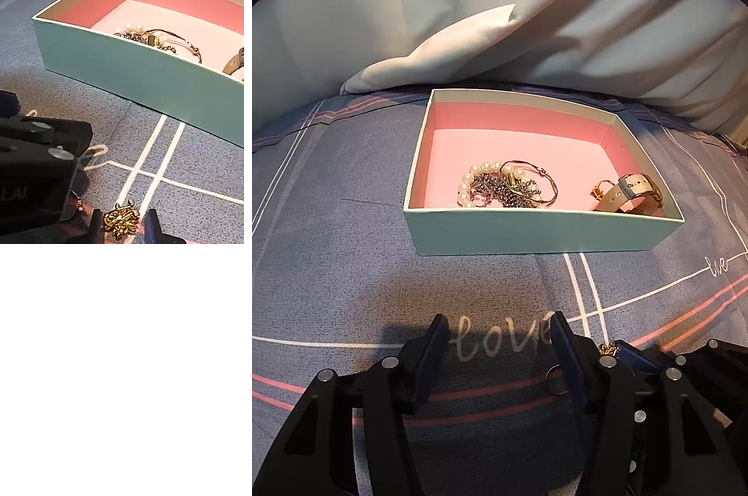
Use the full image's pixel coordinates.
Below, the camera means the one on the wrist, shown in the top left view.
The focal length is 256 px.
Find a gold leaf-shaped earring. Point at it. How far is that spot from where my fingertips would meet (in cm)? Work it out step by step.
Where the fingertips would meet: pixel (124, 222), depth ≈ 12.9 cm
Gold leaf-shaped earring: pixel (122, 217), depth ≈ 12.7 cm
Forward = object depth − fingertip depth = 12.7 − 12.9 = -0.2 cm
Right of the fingertips ≈ -0.1 cm
Down from the fingertips ≈ -0.3 cm
Straight-line distance = √(forward² + right² + down²) = √((-0.2)² + (-0.1)² + (-0.3)²) = 0.4 cm
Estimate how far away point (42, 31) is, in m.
0.16
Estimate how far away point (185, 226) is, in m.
0.12
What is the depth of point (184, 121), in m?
0.16
